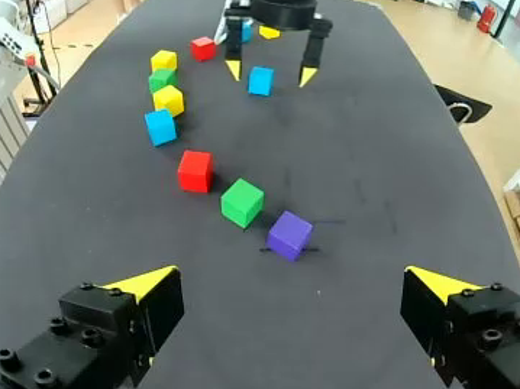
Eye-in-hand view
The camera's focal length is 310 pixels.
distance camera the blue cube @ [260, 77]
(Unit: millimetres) about 422 millimetres
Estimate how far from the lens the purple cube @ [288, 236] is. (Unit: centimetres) about 26 centimetres
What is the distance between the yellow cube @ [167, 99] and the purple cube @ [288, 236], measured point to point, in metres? about 0.24 metres
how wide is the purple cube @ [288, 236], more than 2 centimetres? yes
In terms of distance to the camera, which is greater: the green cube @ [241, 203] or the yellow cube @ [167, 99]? the yellow cube
